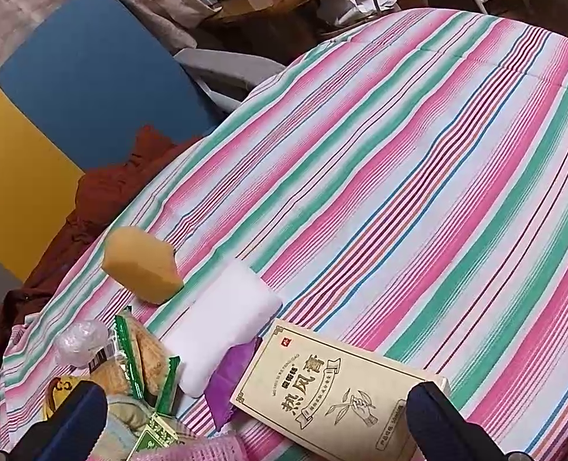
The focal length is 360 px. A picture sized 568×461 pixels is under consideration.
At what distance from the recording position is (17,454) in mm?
54

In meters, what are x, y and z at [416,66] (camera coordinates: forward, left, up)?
(0.351, -0.146, 0.184)

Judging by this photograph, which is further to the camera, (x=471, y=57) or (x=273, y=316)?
(x=471, y=57)

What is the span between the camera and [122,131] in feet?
2.738

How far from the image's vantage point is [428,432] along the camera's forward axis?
8.7cm

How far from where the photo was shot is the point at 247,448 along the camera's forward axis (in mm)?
195

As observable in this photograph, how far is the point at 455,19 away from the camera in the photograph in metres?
0.380

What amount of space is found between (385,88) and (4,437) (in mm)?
630

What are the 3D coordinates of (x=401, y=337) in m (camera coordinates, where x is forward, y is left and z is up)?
(0.197, -0.070, -0.061)

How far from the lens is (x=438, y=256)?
0.712ft

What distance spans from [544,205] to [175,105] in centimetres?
86.6

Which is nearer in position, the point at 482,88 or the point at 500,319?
the point at 500,319

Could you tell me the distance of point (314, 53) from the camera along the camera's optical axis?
0.479 metres

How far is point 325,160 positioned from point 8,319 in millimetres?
741

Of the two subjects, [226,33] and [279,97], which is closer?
[279,97]

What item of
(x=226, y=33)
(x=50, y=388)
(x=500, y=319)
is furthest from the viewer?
(x=226, y=33)

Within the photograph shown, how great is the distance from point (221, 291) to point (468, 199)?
0.190 m

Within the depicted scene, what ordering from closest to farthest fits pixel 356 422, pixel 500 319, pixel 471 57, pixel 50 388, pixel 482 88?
1. pixel 356 422
2. pixel 500 319
3. pixel 50 388
4. pixel 482 88
5. pixel 471 57

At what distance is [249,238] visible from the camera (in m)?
0.311

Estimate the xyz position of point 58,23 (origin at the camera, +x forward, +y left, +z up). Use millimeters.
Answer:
(689, 559, 568)

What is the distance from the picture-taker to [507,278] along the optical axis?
18.5cm

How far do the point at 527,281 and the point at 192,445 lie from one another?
210mm

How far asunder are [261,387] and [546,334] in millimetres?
158
